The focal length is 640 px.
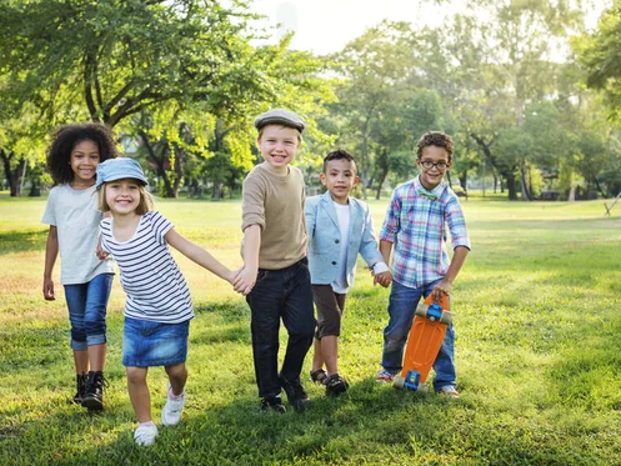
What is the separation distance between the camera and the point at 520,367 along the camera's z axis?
478 cm

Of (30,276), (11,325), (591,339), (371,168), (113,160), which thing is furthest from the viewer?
(371,168)

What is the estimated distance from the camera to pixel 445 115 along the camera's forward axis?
156ft

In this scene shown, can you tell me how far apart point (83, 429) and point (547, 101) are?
4740cm

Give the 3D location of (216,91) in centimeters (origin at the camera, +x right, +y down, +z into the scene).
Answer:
(-197, -297, 1344)

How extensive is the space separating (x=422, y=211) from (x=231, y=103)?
10453 millimetres

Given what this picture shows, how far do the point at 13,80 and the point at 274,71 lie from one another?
18.4ft

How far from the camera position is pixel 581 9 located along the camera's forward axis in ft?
119

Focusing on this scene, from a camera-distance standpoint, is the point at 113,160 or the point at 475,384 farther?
the point at 475,384

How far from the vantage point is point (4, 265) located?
11288 millimetres

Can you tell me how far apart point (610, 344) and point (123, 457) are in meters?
4.08

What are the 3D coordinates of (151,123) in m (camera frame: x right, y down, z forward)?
(-5.21, -3.61, 21.08)

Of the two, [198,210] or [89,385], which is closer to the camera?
[89,385]

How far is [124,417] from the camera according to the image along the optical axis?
390 centimetres

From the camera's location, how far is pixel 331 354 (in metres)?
4.32

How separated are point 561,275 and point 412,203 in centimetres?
607

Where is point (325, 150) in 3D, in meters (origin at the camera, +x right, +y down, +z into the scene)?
(1.09, -5.95, 45.91)

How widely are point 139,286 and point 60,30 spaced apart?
12.1m

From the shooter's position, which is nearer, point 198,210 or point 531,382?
point 531,382

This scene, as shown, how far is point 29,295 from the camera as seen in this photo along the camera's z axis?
850cm

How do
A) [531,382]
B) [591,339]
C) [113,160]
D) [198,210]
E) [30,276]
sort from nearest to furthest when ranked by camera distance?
[113,160]
[531,382]
[591,339]
[30,276]
[198,210]

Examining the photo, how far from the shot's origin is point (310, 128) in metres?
15.5

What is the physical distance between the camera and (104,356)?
13.7 feet
